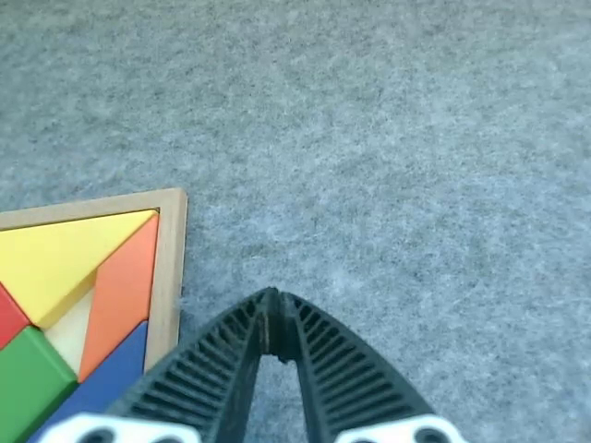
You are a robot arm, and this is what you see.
- Which one is deeper in the image, the spot at pixel x=446, y=377 or the spot at pixel x=83, y=176?
- The spot at pixel x=83, y=176
- Which one is deeper in the image, the spot at pixel x=133, y=94 or the spot at pixel x=428, y=263?
- The spot at pixel x=133, y=94
- Which one is deeper in the image, the spot at pixel x=542, y=394 or the spot at pixel x=568, y=51?
- The spot at pixel x=568, y=51
- From the camera, how far is the spot at pixel x=220, y=102?
- 23.3 centimeters
- Measure the spot at pixel x=133, y=94 to the spot at pixel x=83, y=176, straight line.
- 5.9 centimeters
